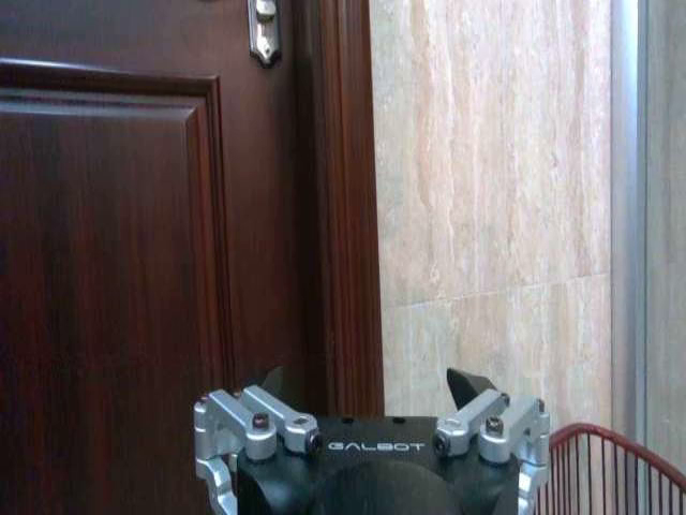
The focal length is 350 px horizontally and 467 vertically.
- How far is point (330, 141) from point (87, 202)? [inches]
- That's roughly 13.1 inches.
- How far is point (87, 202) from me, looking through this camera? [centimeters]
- 46.8 centimeters.
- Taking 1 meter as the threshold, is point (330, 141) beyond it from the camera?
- No
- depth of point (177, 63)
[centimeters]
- I'd say 49.6 centimeters.
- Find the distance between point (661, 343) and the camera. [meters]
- Point (661, 343) sits about 0.713 meters away.
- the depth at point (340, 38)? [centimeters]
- Roughly 45.3 centimeters from the viewpoint.
